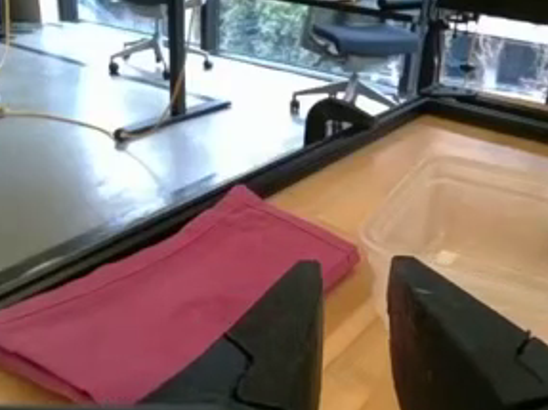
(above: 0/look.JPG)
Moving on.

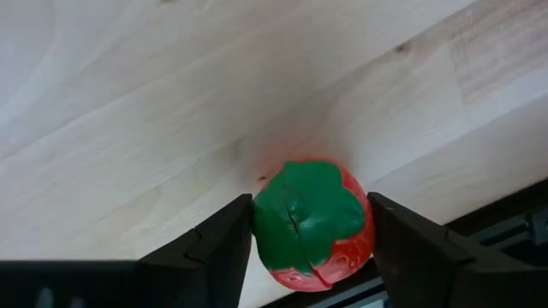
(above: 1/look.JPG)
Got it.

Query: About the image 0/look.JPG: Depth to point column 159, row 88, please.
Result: The camera is separated from point column 159, row 88 by 388.4 cm.
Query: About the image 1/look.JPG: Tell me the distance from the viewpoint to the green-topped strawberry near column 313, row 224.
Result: The picture puts the green-topped strawberry near column 313, row 224 at a depth of 8.1 cm.
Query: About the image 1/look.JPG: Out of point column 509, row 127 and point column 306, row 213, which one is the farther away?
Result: Of point column 509, row 127 and point column 306, row 213, the one sitting further away is point column 509, row 127.
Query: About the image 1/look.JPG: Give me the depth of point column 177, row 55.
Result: Point column 177, row 55 is at a depth of 8.8 cm.
